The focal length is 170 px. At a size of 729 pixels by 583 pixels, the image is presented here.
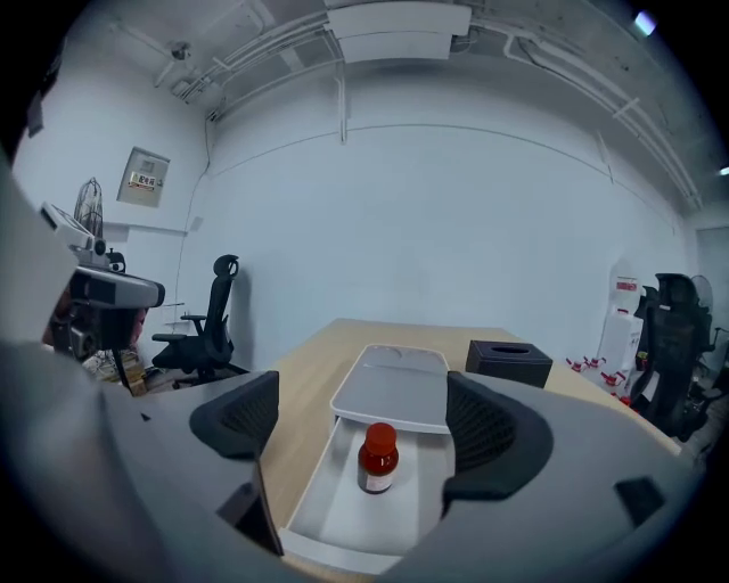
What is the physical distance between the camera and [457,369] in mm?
458

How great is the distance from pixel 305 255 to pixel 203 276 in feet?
4.410

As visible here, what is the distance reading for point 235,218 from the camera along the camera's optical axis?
1.286 meters

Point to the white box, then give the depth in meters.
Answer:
(392, 388), 0.266 meters

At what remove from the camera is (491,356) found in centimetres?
34.1

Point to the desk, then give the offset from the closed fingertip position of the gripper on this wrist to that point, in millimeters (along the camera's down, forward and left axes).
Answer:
(297, 388), offset (184, 255, 150)

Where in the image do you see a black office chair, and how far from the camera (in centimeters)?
[211, 330], 92.7 centimeters

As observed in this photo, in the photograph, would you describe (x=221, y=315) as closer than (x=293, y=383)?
No

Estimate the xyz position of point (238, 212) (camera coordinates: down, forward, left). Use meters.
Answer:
(-0.694, 1.274, 1.130)

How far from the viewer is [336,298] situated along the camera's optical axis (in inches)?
44.10

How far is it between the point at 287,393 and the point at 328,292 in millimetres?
823

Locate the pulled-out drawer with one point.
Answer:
(319, 477)

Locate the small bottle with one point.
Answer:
(377, 458)

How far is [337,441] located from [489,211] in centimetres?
126.5

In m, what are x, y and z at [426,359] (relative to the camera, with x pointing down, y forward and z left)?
(0.164, 0.373, -0.146)

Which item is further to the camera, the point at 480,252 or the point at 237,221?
the point at 237,221

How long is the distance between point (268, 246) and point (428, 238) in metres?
1.157

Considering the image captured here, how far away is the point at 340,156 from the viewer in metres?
1.044

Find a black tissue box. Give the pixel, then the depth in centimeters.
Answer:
(508, 361), 31.8 centimeters

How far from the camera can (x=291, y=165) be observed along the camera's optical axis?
113.0 centimetres

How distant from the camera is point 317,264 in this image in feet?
3.719

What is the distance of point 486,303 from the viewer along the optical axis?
3.014 ft

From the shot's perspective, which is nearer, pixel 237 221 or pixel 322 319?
pixel 322 319
